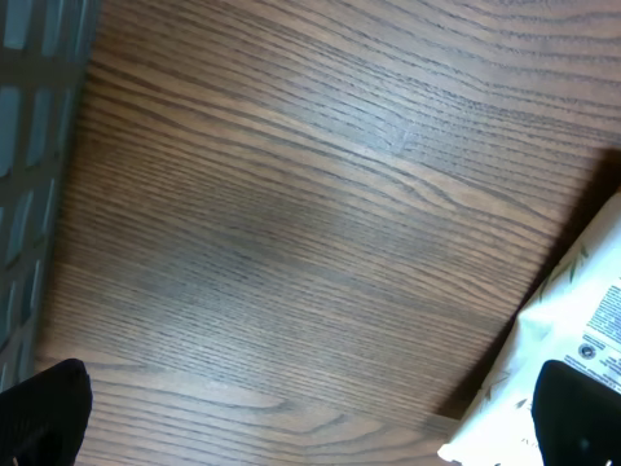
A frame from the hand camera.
How much extra depth does the spot at (271, 234) have over the spot at (70, 365), in centimetres? Leave out the unit.
14.3

I'd like to know which is nearer the camera: the spot at (280, 172) or the spot at (418, 334).
spot at (280, 172)

depth of the spot at (511, 401)
(in centimetres) Leave out the unit.
24.4

What's the camera depth reading for the spot at (249, 88), in centimetres? Leave out the unit.
20.9

What's the camera's distance to the spot at (255, 152), in centimetres? Leave out the unit.
21.8

